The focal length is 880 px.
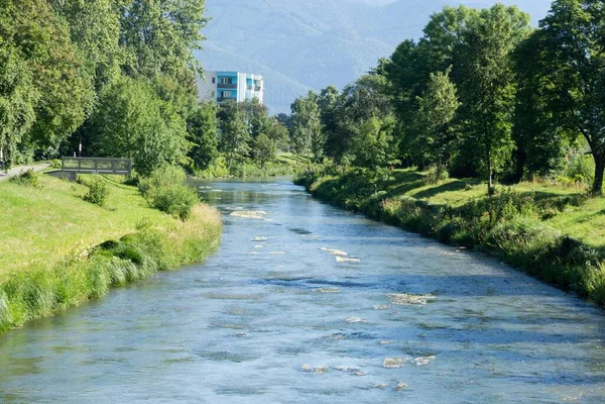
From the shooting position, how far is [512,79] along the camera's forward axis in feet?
220

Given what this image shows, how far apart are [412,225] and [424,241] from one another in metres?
8.02

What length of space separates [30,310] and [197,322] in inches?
220

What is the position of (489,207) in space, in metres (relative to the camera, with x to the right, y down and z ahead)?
(12.39, 0.37, 58.47)

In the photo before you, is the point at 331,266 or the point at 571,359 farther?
the point at 331,266

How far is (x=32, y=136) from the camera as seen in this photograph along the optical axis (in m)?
69.6

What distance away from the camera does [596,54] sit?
5803cm

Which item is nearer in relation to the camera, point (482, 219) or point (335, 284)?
point (335, 284)

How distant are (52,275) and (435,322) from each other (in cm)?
1391

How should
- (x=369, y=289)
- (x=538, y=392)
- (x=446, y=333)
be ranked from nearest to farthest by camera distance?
(x=538, y=392) < (x=446, y=333) < (x=369, y=289)

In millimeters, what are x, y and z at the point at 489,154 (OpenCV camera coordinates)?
(14753, -3778, 69625)

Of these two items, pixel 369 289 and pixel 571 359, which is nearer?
pixel 571 359

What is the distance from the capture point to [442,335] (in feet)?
95.8

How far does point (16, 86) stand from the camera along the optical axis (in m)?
48.4

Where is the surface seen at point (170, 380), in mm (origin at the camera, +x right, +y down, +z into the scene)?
(-3508, 4744, 23531)

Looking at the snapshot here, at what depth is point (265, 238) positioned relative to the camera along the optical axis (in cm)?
5703

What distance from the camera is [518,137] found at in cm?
6862

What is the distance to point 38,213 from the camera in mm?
45781

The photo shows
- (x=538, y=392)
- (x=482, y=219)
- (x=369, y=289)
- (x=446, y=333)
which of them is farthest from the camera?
(x=482, y=219)

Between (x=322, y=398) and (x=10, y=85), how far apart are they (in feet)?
107

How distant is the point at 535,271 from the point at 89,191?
96.6ft

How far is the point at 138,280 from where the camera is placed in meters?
38.5

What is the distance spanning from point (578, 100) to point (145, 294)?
35.3 metres
